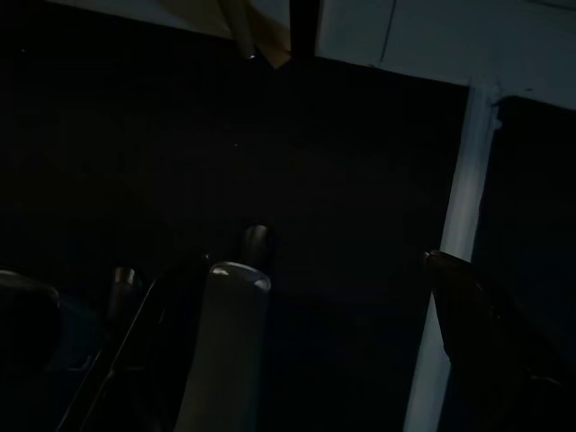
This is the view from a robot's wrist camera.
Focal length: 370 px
(1) Depth to the point at [432, 382], please. I need it in m. Tell me briefly.
Solution: Depth: 0.634 m.
(2) Please report the distance between the lens and the point at [310, 184]. I need it in m. Tell me briefly.
Solution: Roughly 0.642 m.
(3) From where this photo was taken, how far away is the point at [370, 171]? I need it in m. Tell me briefly.
Solution: Estimated at 0.637 m.
(4) Is the point at [389, 259] in excess of 0.96 m from the lens? Answer yes or no.
Solution: No
(5) please estimate depth for the point at [274, 80]
I need it in m. Tell me briefly.
Solution: Estimated at 0.645 m.
(6) Using depth, how far is the point at [274, 80] from the point at [432, 382]? I need it in m. Tell me briefly.
Solution: My estimate is 0.598 m.
(7) I'm wondering how far the point at [274, 204] is from the point at [311, 154]. I need it in m. Tell me briefly.
Solution: It's about 0.110 m.
(8) what depth is the point at [274, 204] at
I need it in m. Tell me briefly.
Solution: Maybe 0.640 m.
